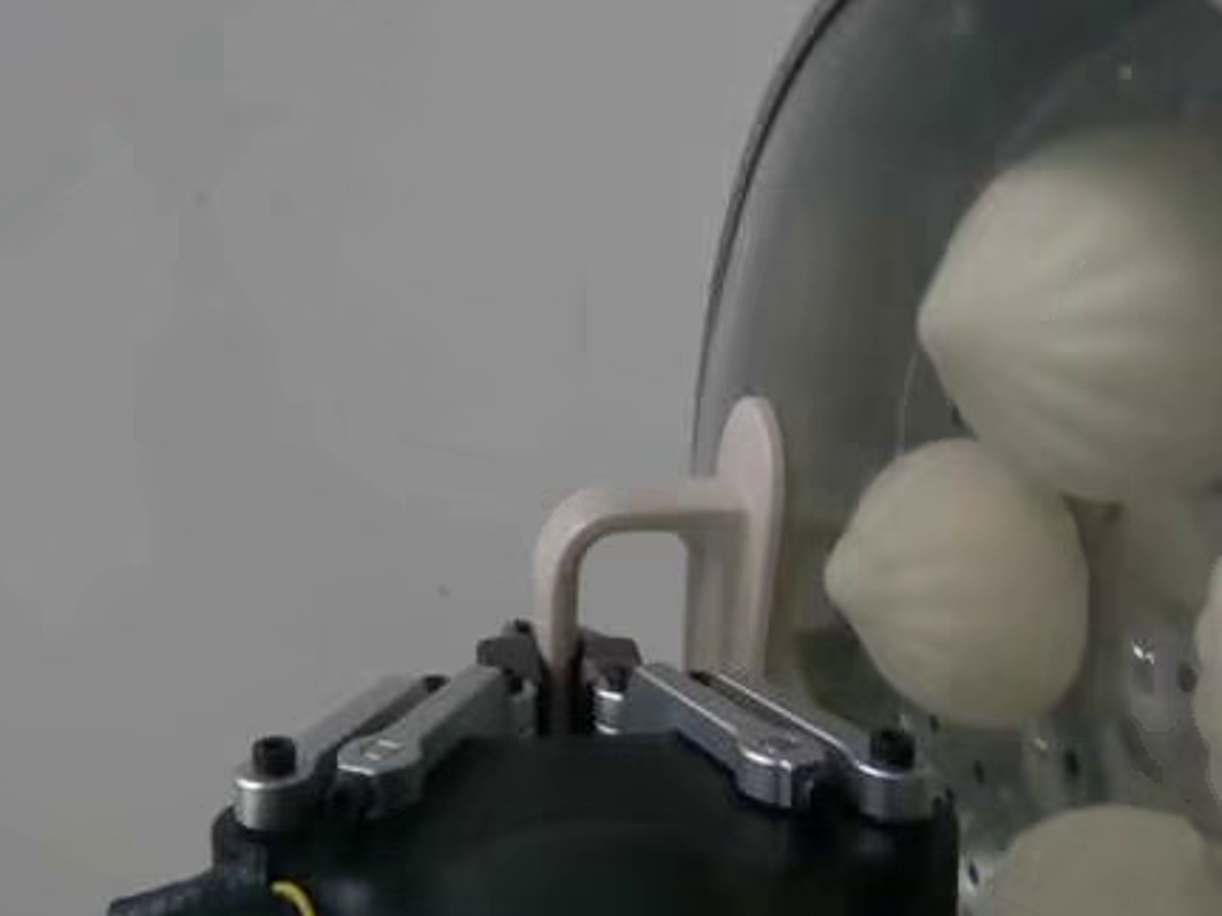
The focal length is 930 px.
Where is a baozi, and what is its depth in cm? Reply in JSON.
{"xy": [1124, 287], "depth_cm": 17.2}
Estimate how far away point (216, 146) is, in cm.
51.7
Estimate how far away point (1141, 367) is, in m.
0.172
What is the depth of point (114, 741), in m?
0.546
